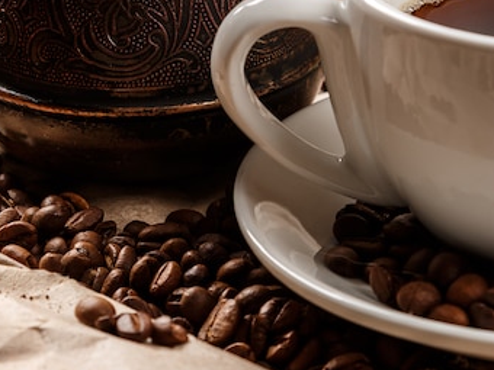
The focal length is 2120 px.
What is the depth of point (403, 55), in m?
0.45
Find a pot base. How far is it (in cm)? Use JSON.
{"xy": [122, 132], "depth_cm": 50.4}
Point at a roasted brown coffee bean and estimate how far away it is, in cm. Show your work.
Position in the image: (356, 221)
Opposite edges: (333, 227), (382, 216)
Size in pixels = √((382 − 333)² + (227 − 216)²) = 50 px
Physical size ≈ 1.1 cm
Distance from the camera = focal length × physical size ÷ size in pixels = 2120 × 1.1 ÷ 50 = 46.6 cm
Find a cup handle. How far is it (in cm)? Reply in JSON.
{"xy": [340, 86], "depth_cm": 47.2}
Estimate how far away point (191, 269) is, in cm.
48.3
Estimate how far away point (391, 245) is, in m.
0.47
